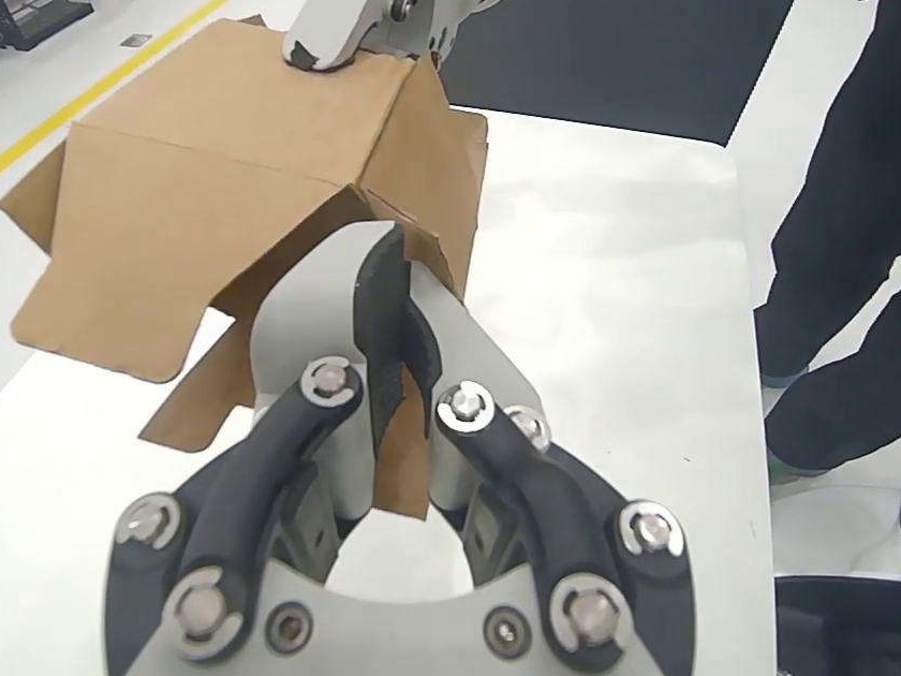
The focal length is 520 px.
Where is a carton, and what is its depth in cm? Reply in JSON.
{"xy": [173, 204], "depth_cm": 12.7}
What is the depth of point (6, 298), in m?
1.380
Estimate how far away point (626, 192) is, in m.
0.539
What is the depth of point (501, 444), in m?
0.080
